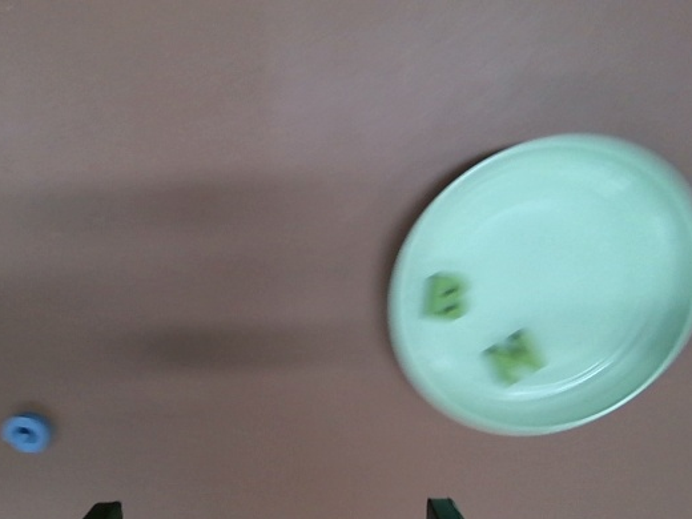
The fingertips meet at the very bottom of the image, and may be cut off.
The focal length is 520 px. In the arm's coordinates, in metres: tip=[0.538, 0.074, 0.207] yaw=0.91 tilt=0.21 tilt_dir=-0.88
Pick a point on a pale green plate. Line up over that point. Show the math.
Pale green plate: pixel (550, 285)
Going straight down, the gripper lands at: (304, 311)
Gap right in the picture ≈ 0.168 m
Gap up in the picture ≈ 0.019 m
Picture right, in the arm's axes = (cos(yaw), sin(yaw)) = (cos(0.91), sin(0.91)) = (0.614, 0.790)
Picture up, in the arm's axes = (-sin(yaw), cos(yaw)) = (-0.790, 0.614)
Move = gap right × picture right + gap up × picture up = 0.168 × (0.614, 0.790) + 0.019 × (-0.790, 0.614) = (0.088, 0.144) m
New position = tip + move = (0.538, 0.074) + (0.088, 0.144) = (0.626, 0.218) m
Length of the move = √(0.088² + 0.144²) = 0.169 m
Lined up already (within 0.02 m)? 0.169 ≥ 0.02, so no
